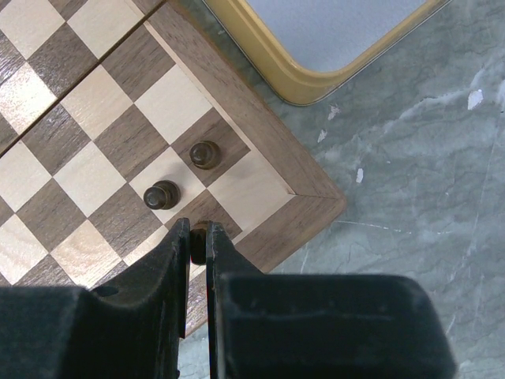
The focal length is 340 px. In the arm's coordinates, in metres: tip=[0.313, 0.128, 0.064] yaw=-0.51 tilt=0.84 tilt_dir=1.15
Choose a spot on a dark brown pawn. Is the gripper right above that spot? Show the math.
Dark brown pawn: pixel (162, 193)
Going straight down, the gripper lands at: (201, 230)
Error right in the image ≈ -0.020 m
Error up in the image ≈ 0.015 m
Image right, in the arm's axes = (cos(yaw), sin(yaw)) = (cos(-0.51), sin(-0.51)) = (0.873, -0.488)
Image up, in the arm's axes = (-sin(yaw), cos(yaw)) = (0.488, 0.873)
Move = error right · image right + error up · image up = -0.020 · (0.873, -0.488) + 0.015 · (0.488, 0.873) = (-0.010, 0.023) m
Target = tip + move = (0.313, 0.128) + (-0.010, 0.023) = (0.303, 0.151) m
Length of the move = √((-0.010)² + 0.023²) = 0.025 m
Lined up (within 0.02 m)? 0.025 ≥ 0.02, so no
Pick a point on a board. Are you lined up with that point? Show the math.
Board: pixel (46, 223)
Going straight down, the gripper lands at: (201, 230)
Error right in the image ≈ -0.092 m
Error up in the image ≈ -0.003 m
Image right, in the arm's axes = (cos(yaw), sin(yaw)) = (cos(-0.51), sin(-0.51)) = (0.873, -0.488)
Image up, in the arm's axes = (-sin(yaw), cos(yaw)) = (0.488, 0.873)
Move = error right · image right + error up · image up = -0.092 · (0.873, -0.488) + (-0.003) · (0.488, 0.873) = (-0.082, 0.042) m
Target = tip + move = (0.313, 0.128) + (-0.082, 0.042) = (0.231, 0.170) m
Length of the move = √((-0.082)² + 0.042²) = 0.092 m
Lined up (within 0.02 m)? 0.092 ≥ 0.02, so no
